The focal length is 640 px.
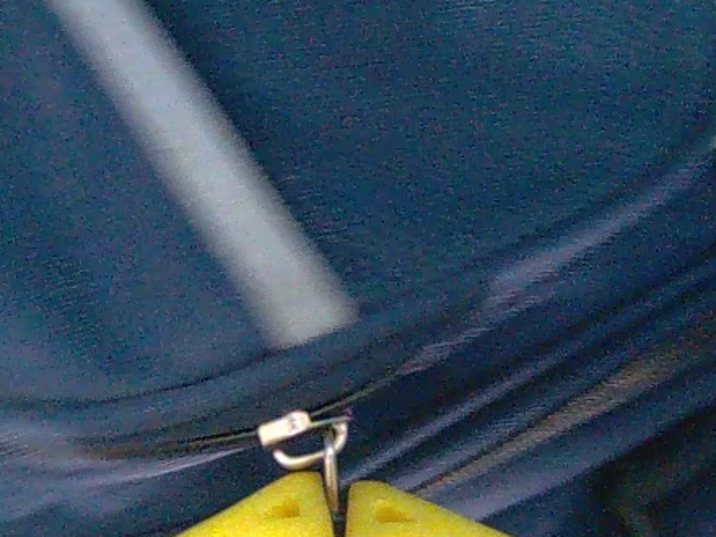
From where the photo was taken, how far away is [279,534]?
0.236 feet

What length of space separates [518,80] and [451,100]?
0.013 meters

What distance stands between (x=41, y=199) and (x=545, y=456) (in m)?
0.111

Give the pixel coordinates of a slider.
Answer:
(287, 432)

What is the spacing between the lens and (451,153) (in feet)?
0.374

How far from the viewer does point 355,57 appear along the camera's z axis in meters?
0.117

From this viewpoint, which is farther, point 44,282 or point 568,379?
point 568,379

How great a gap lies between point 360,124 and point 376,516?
0.067 metres

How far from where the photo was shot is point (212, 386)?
101 mm

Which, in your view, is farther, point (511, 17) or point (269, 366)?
point (511, 17)

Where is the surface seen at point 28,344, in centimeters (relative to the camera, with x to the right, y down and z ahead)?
(-5.5, 1.3, 10.4)

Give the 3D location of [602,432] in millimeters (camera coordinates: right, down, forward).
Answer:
(52, 35, 135)

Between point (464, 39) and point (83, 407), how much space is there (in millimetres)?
93

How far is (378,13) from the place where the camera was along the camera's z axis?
0.390 ft

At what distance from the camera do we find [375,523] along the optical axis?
0.247ft

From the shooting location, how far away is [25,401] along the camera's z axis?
0.336ft

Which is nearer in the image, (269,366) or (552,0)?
(269,366)

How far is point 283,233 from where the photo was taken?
0.108 meters
